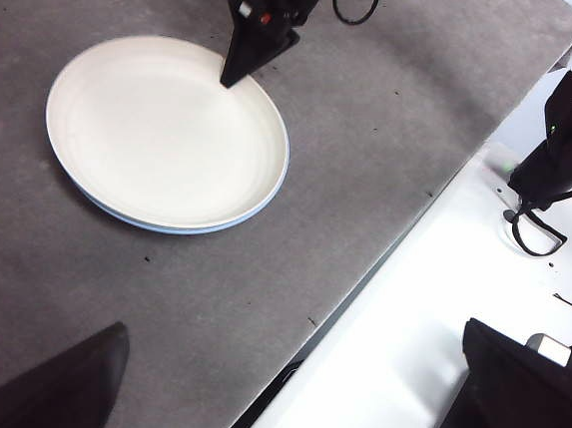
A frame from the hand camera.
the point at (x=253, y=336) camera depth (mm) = 388
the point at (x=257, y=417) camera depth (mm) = 358
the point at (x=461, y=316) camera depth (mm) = 442
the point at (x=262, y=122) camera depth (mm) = 499
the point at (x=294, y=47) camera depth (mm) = 598
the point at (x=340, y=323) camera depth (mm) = 413
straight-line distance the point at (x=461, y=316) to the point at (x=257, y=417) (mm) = 222
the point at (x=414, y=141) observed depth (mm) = 561
